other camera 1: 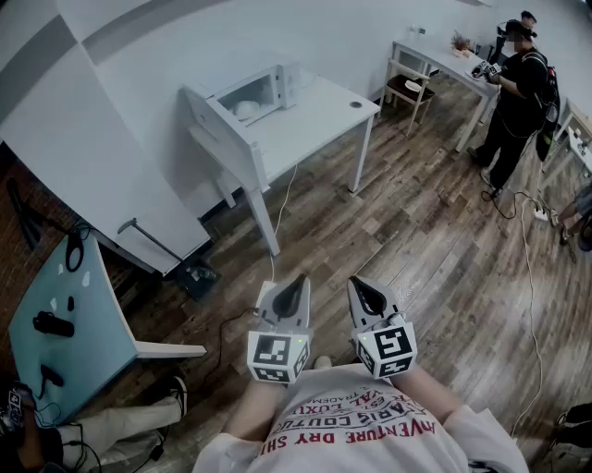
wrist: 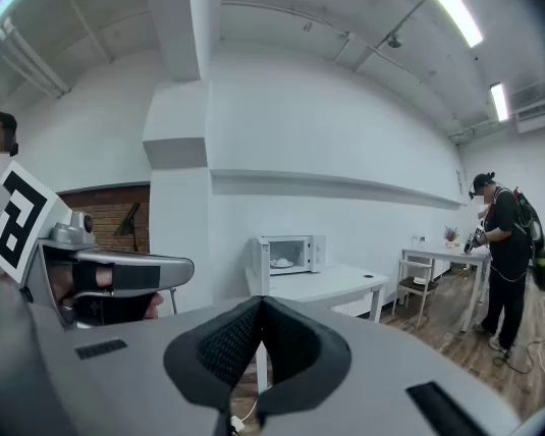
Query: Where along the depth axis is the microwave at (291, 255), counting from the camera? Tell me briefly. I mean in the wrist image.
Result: 114.7 centimeters from the camera.
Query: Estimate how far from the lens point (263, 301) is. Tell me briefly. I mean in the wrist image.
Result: Roughly 10.2 centimeters.
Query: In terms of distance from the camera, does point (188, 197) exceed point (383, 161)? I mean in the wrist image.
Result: no
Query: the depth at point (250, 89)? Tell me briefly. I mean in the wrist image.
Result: About 106.8 centimeters.
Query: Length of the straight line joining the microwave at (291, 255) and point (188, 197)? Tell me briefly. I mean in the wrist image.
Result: My estimate is 83.7 centimeters.
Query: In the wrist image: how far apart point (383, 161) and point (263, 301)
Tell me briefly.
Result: Roughly 183.6 centimeters.
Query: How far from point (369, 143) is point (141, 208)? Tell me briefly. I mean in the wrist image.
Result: 209.6 centimeters or so.
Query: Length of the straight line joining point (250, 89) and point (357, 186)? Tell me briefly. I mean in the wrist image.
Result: Somewhere around 134.4 centimeters.
